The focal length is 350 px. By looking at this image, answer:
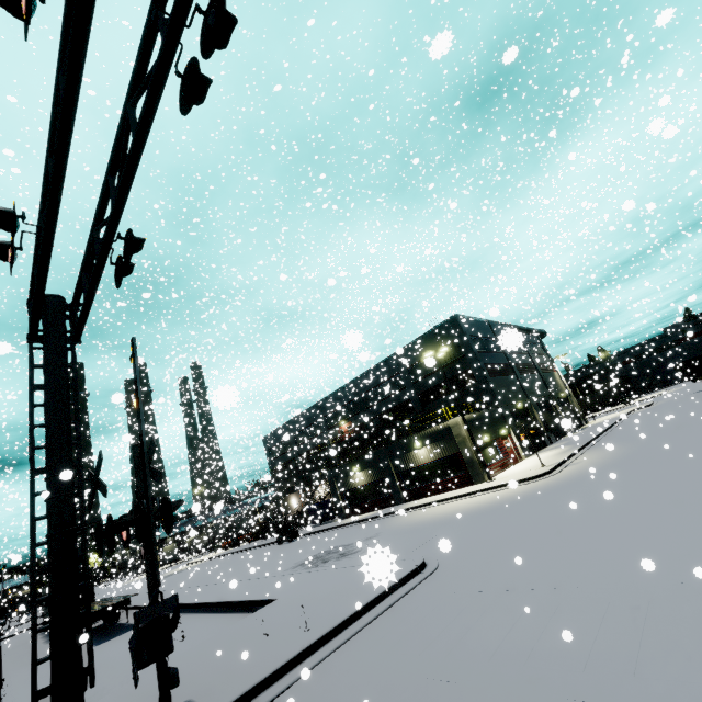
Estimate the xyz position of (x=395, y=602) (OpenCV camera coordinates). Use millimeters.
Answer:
(1158, 6561, 9148)

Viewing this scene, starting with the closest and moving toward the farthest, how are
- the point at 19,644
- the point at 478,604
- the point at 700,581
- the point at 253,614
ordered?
the point at 700,581 → the point at 478,604 → the point at 253,614 → the point at 19,644

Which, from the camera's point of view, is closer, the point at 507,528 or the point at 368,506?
the point at 507,528

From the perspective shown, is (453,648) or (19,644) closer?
(453,648)

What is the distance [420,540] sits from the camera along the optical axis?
50.3 ft

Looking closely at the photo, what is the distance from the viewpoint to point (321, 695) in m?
6.12

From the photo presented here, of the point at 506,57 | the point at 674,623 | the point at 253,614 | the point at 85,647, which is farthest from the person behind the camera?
the point at 85,647

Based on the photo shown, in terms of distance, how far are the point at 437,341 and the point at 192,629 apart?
29917 mm

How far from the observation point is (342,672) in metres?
6.63

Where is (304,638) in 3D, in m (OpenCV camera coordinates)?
(-1.08, 6.70, 8.16)

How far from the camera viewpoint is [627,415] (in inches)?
1626

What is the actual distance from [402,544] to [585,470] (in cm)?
1026

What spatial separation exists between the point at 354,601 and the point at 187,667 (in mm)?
4565

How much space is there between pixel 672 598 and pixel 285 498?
56585mm

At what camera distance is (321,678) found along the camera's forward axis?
670cm

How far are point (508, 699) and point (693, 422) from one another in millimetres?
24029

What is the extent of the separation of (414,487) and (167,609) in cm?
2541

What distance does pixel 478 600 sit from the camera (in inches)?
300

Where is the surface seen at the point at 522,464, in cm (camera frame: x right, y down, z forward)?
(1343, 888, 2747)

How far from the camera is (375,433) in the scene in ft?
141

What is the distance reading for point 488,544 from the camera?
1131 centimetres

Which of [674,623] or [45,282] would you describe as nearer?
[674,623]

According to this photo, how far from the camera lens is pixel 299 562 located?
68.0ft
